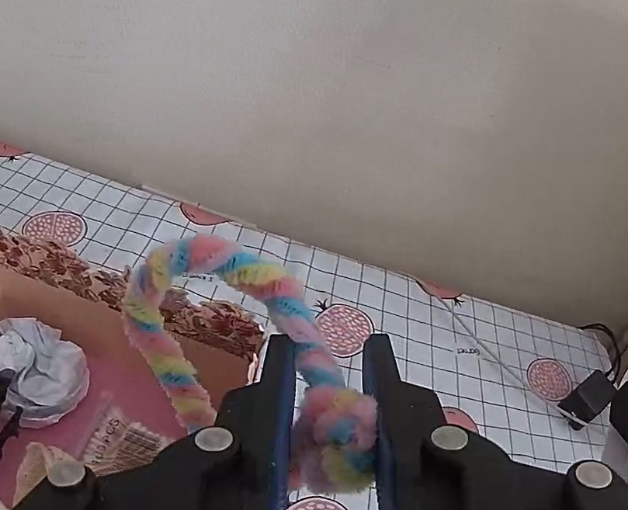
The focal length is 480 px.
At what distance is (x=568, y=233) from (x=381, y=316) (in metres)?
0.280

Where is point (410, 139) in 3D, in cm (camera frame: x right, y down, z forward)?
(10.9, -13.0, 51.9)

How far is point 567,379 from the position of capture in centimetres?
50.5

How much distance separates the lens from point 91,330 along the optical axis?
1.108 feet

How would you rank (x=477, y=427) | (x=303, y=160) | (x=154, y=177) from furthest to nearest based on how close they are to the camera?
(x=154, y=177), (x=303, y=160), (x=477, y=427)

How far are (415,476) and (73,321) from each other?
331mm

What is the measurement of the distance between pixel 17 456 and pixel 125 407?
3.83 inches

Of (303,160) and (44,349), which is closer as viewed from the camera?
(44,349)

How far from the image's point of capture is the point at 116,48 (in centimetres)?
49.3

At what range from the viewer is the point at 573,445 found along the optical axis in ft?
1.423

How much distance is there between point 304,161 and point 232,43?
0.162 metres

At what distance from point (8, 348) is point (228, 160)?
0.358 m

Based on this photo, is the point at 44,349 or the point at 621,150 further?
the point at 621,150

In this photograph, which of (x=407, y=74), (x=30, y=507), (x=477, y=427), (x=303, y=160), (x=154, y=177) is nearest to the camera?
(x=30, y=507)

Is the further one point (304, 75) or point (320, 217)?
point (320, 217)

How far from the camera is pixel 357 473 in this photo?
0.306ft

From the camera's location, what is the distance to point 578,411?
1.449 ft

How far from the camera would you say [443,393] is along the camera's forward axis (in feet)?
1.468

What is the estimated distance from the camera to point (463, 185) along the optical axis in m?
0.543

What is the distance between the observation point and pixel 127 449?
0.293 m

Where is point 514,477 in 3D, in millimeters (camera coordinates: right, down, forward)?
(32, 37, 67)

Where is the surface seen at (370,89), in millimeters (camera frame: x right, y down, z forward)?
(61, -177, 489)

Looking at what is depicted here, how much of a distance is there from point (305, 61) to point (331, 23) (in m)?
0.051
